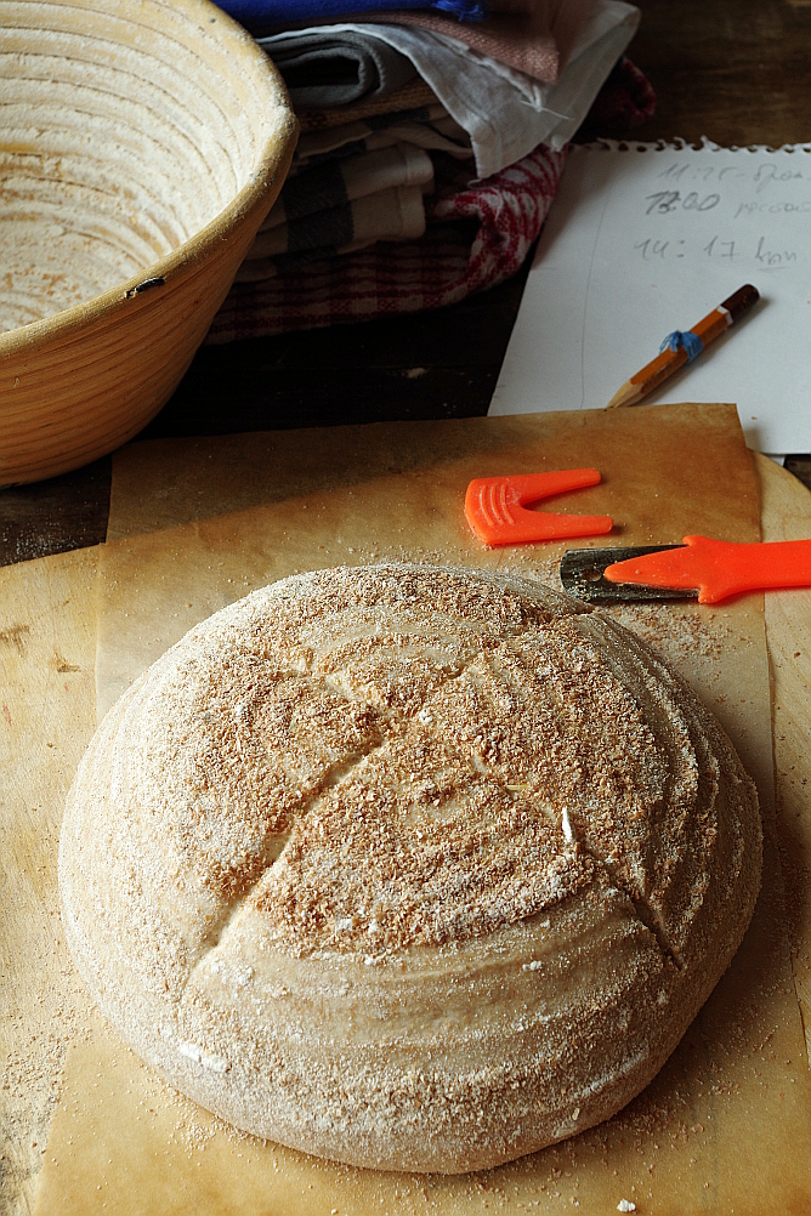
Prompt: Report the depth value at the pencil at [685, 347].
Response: Roughly 70cm from the viewpoint.

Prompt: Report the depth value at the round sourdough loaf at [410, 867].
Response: Roughly 49cm from the viewpoint.

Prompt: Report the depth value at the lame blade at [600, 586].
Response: Roughly 62cm from the viewpoint.

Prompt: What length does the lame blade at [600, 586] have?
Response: 5cm.

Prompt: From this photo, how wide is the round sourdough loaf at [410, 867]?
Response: About 22cm across.

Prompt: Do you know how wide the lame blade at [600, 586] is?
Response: I'd say 2cm.

